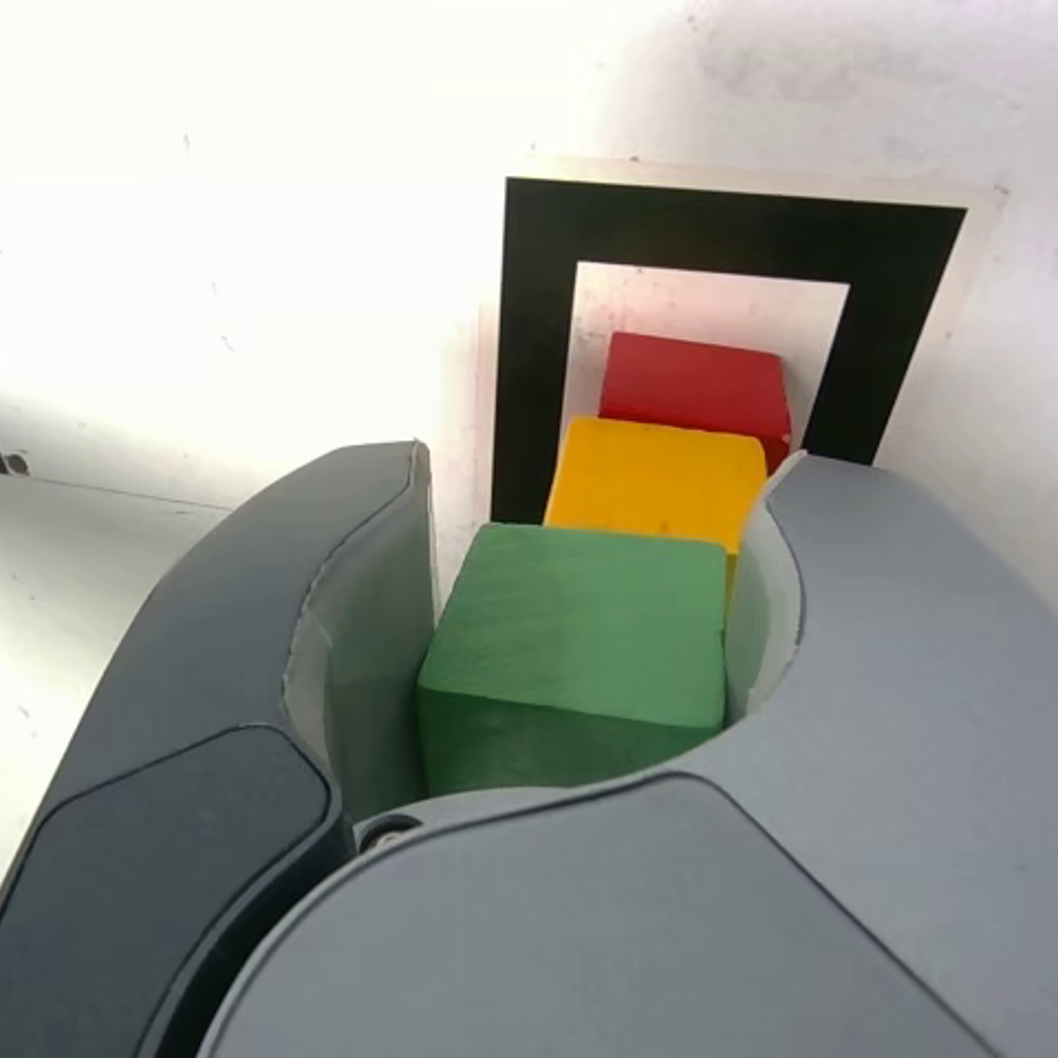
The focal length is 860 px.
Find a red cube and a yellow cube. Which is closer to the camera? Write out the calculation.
Red cube: at (662, 380), depth ≈ 19.4 cm
Yellow cube: at (642, 479), depth ≈ 16.5 cm
Depths: 16.5 < 19.4
Closer to the camera: yellow cube
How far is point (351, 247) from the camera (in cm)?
21.6
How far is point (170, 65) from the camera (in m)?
0.200
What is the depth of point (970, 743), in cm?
6.3
